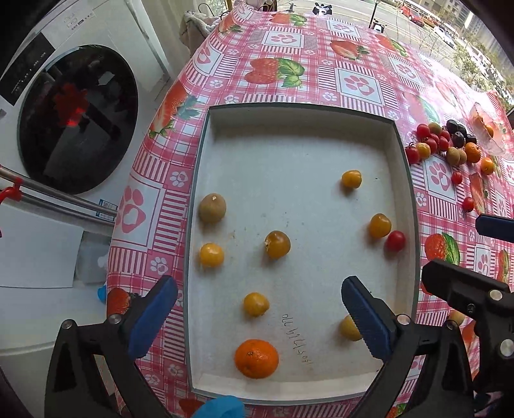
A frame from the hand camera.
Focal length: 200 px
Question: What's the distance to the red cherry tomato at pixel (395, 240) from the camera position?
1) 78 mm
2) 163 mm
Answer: 2

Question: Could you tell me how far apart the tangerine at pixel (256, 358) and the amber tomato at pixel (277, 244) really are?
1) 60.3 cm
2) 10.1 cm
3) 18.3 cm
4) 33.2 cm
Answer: 2

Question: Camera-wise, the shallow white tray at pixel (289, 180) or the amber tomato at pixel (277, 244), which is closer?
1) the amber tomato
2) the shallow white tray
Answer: 1

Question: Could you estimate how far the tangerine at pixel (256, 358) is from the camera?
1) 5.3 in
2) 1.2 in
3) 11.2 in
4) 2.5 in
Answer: 1

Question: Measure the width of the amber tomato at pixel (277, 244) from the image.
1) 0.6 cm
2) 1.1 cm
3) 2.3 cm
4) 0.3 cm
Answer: 3

